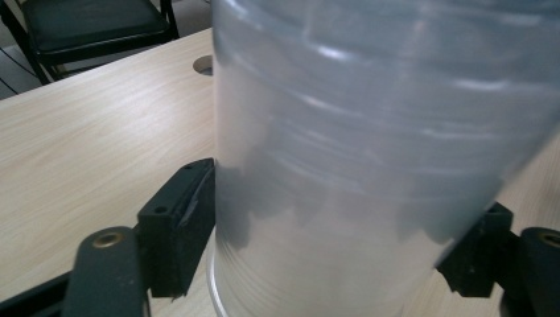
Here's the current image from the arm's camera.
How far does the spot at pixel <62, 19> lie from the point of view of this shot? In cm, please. The distance from the camera to the spot at pixel <62, 19> is 87.2 cm.
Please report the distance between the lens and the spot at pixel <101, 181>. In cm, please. The camera is separated from the spot at pixel <101, 181> by 23.0 cm.
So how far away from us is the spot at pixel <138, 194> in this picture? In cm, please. Relative to the camera, the spot at pixel <138, 194> sits at a depth of 22.4 cm.
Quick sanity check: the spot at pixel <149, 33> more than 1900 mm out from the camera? no
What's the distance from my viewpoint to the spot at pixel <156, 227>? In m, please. The depth of the spot at pixel <156, 227> is 0.067 m.
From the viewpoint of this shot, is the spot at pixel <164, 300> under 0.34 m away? yes
